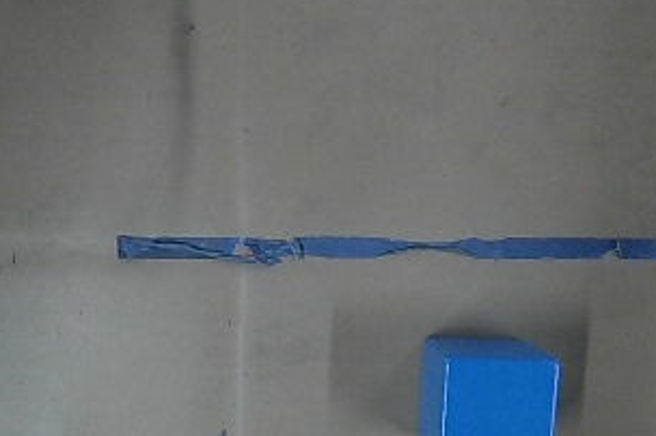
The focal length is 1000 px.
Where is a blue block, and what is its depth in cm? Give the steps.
Pixel: (486, 387)
Endpoints: (420, 401), (556, 406)
Size in the image = sqrt((556 - 420)^2 + (406 - 401)^2) = 136 px
Physical size ≈ 6.0 cm
Distance from the camera = focal length * physical size / size in the image = 1000 * 6.0 / 136 = 44.1 cm
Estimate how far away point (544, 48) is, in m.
0.449
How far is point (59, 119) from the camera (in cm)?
45.3
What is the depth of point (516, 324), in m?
0.469
